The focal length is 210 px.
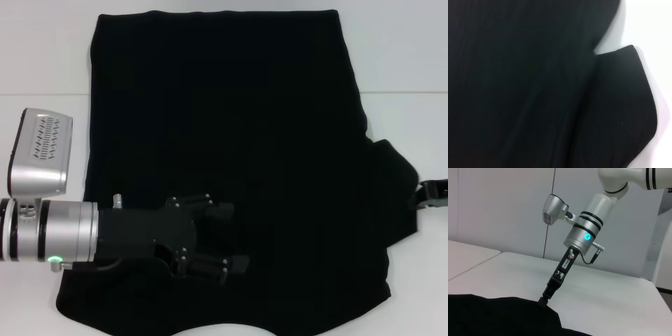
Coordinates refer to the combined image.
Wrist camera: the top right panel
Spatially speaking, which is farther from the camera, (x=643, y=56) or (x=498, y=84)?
(x=498, y=84)

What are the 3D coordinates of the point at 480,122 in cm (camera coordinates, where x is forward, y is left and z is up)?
(28.5, 10.9, -5.0)

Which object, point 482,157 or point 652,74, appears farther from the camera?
point 482,157

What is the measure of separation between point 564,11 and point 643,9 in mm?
104

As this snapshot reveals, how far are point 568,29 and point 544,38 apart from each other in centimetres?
3.6

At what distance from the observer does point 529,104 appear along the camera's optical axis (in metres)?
0.266

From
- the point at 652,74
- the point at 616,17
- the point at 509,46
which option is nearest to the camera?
the point at 652,74

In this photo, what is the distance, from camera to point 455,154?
281 millimetres

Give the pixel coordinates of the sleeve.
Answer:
(623, 112)

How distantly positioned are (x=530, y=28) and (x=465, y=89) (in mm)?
131

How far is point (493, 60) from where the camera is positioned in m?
0.314

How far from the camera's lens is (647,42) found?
239 millimetres

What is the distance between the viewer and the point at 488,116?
0.930 ft

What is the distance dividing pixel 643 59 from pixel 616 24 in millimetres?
57

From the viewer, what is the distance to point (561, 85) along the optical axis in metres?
0.261

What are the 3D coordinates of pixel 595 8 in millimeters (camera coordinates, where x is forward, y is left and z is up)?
(281, -43, 100)

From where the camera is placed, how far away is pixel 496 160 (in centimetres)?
25.7

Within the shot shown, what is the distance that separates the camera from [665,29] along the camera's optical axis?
9.27 inches
